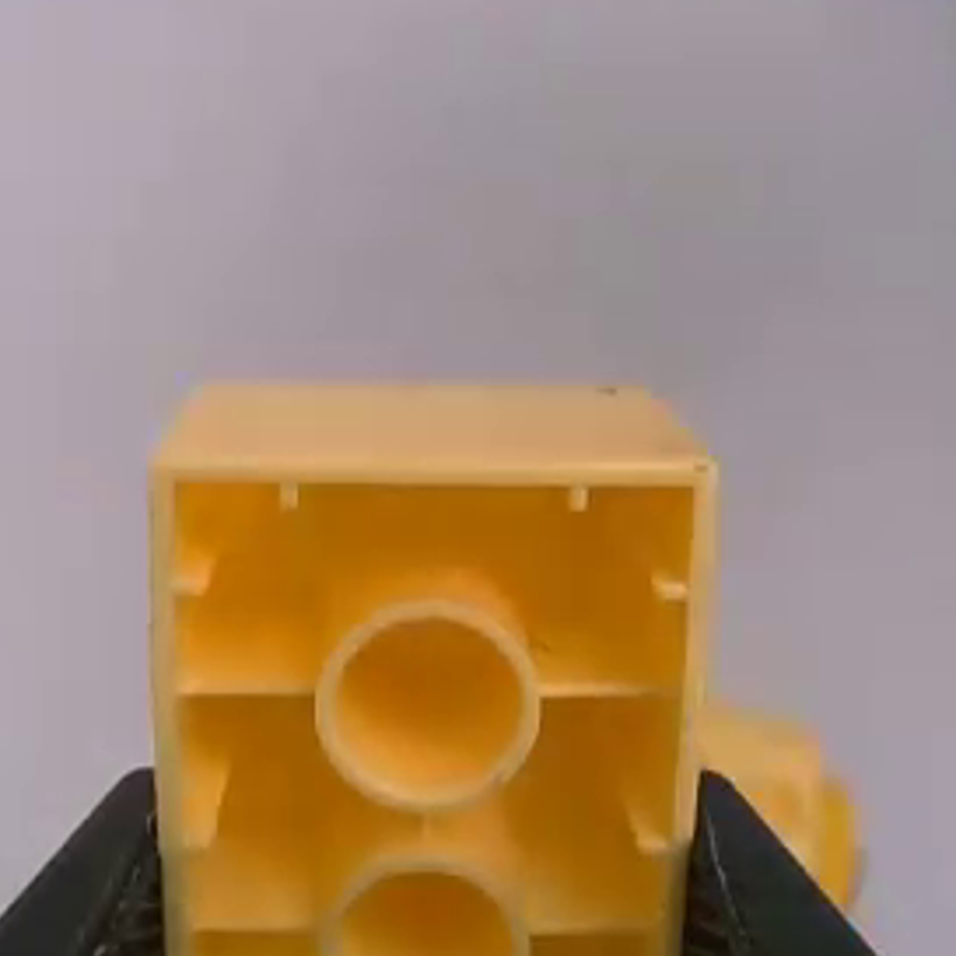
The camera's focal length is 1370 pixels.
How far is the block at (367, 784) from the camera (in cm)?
7.9
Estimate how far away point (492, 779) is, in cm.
7.8
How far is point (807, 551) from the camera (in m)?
0.311
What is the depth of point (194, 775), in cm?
8.0
